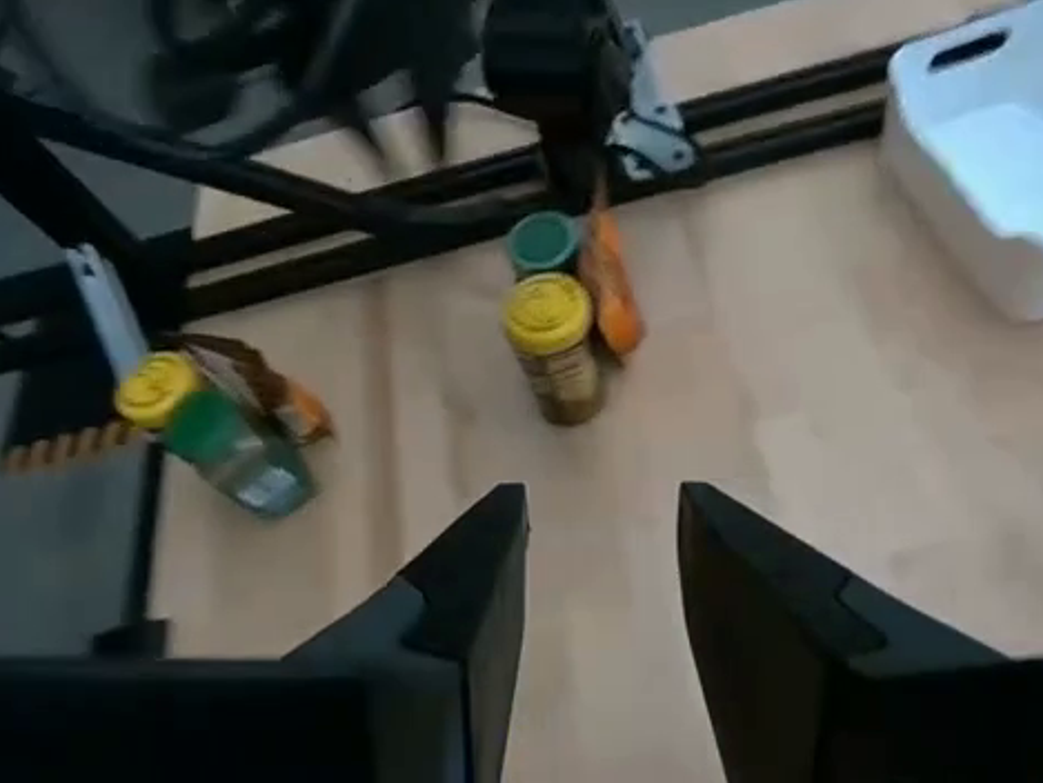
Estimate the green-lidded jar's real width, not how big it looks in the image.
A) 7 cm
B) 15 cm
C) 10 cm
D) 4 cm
D

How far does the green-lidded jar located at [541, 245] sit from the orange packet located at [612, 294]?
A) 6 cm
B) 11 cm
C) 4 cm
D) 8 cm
A

